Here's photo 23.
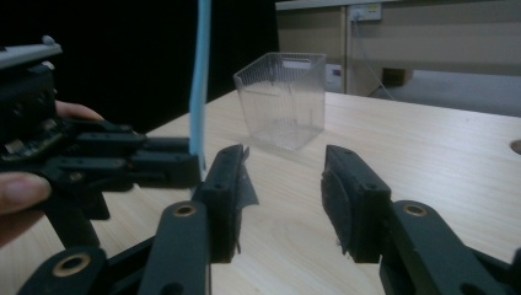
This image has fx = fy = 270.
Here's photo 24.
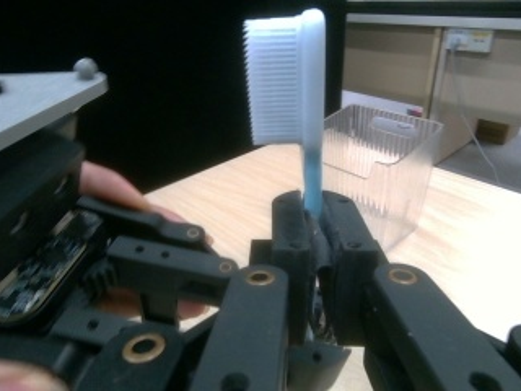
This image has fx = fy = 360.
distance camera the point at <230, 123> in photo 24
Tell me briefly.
It's roughly 34.0 inches from the lens.
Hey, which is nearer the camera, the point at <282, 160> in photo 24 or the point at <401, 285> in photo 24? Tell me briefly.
The point at <401, 285> in photo 24 is closest.
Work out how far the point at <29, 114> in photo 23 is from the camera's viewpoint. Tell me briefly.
Depth: 6.5 inches.
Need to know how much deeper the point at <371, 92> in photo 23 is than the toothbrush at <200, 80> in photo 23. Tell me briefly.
Roughly 78.3 inches farther from the camera.
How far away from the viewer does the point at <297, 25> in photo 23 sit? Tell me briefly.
72.3 inches from the camera.
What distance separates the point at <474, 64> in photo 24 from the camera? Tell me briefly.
Somewhere near 56.5 inches.
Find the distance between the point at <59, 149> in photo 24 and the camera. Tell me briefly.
About 5.1 inches from the camera.
